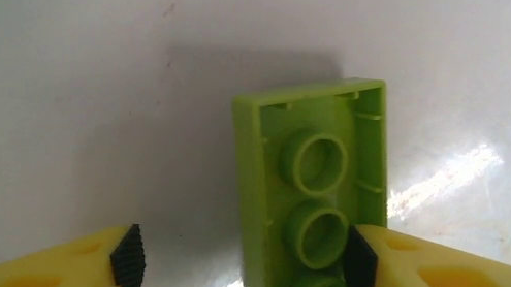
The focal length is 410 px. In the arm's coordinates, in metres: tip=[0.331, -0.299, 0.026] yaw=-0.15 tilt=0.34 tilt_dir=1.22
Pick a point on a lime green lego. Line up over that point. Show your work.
Lime green lego: at (312, 151)
Going straight down, the gripper lands at: (242, 245)
Offset right in the picture ≈ 0.015 m
Offset up in the picture ≈ 0.023 m
Picture right, in the arm's axes = (cos(yaw), sin(yaw)) = (cos(-0.15), sin(-0.15)) = (0.989, -0.149)
Picture up, in the arm's axes = (-sin(yaw), cos(yaw)) = (0.149, 0.989)
Move = offset right × picture right + offset up × picture up = 0.015 × (0.989, -0.149) + 0.023 × (0.149, 0.989) = (0.018, 0.021) m
New position = tip + move = (0.331, -0.299) + (0.018, 0.021) = (0.349, -0.278) m
Distance to move = √(0.018² + 0.021²) = 0.028 m
Lined up to begin with (within 0.02 m)? 0.028 ≥ 0.02, so no
